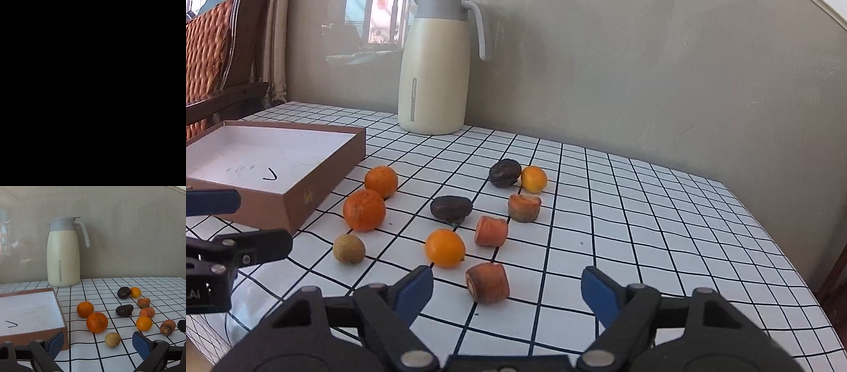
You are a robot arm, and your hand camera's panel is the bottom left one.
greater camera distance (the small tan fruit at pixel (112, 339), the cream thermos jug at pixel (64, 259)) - the cream thermos jug
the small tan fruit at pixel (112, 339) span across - 2.8 cm
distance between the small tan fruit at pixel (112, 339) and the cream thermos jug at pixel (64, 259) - 37.6 cm
